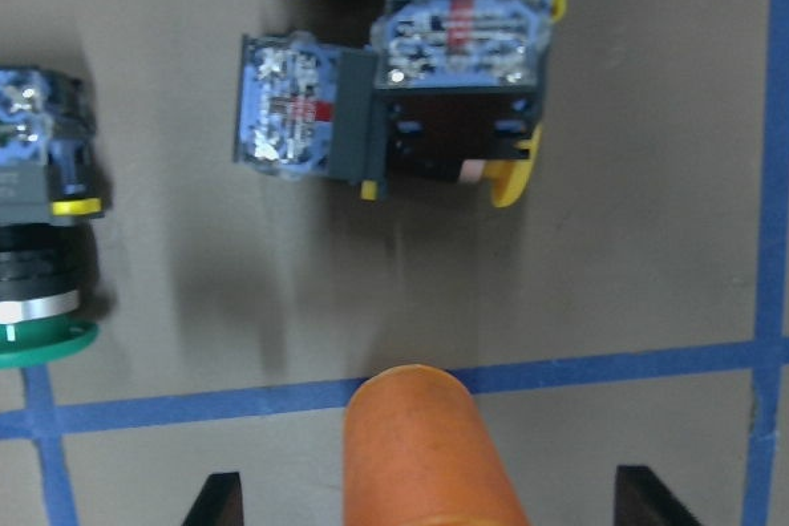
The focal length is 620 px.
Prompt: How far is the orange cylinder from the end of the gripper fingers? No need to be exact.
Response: 3 cm

